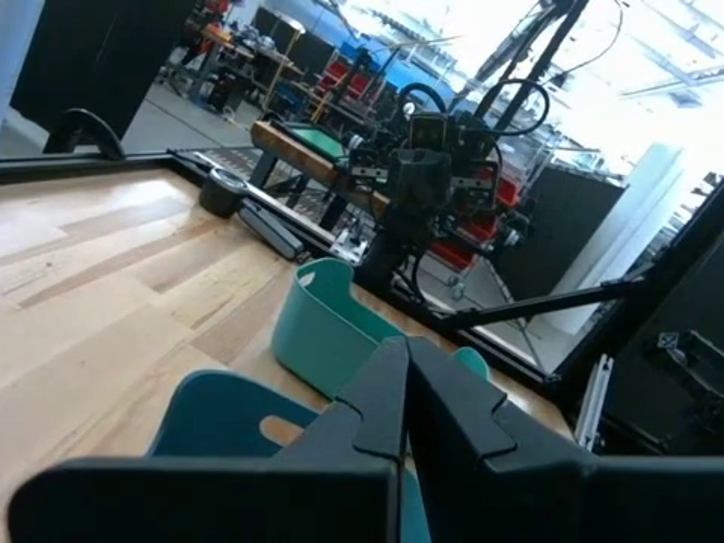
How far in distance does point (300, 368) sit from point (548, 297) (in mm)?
481

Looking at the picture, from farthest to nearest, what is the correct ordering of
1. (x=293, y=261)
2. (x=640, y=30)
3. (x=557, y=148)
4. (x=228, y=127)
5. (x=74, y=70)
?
1. (x=228, y=127)
2. (x=557, y=148)
3. (x=640, y=30)
4. (x=74, y=70)
5. (x=293, y=261)

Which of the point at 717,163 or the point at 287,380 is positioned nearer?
the point at 287,380

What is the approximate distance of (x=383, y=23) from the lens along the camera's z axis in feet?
15.412

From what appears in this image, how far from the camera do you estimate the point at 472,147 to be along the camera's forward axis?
648 millimetres

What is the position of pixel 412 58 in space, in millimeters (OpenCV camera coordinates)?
(484, -2042, 4678)

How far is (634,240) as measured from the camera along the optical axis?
3.791 meters

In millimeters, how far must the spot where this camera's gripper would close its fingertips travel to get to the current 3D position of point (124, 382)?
286

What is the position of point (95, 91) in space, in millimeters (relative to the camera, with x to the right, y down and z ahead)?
(-1514, -1025, 2776)

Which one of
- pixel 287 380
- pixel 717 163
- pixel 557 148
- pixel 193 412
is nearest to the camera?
pixel 193 412

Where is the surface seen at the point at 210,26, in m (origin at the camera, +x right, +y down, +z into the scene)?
(-1.623, -2.624, 5.232)

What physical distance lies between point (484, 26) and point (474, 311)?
14.531 feet

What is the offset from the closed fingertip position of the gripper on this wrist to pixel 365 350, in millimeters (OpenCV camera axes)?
(-8, 47, 304)

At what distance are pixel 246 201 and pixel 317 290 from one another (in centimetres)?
25.3

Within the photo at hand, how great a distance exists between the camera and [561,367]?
80.0 cm

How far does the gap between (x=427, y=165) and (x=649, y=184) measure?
3.892 metres

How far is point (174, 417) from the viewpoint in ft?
0.796

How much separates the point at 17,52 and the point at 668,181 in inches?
161.25

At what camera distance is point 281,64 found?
5081 mm

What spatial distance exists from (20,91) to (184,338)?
3.187m

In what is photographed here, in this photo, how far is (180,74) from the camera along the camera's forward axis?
5389mm

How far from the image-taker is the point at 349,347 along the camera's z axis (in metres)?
0.419

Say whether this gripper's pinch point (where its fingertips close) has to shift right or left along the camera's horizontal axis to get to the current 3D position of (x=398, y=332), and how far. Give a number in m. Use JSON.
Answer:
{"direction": "right", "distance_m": 0.031}

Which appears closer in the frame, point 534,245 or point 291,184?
point 291,184

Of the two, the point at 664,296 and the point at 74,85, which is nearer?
the point at 664,296

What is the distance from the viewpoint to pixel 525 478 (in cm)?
4.8

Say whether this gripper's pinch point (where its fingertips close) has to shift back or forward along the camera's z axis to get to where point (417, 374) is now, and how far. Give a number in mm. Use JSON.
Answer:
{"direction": "back", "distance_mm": 23}
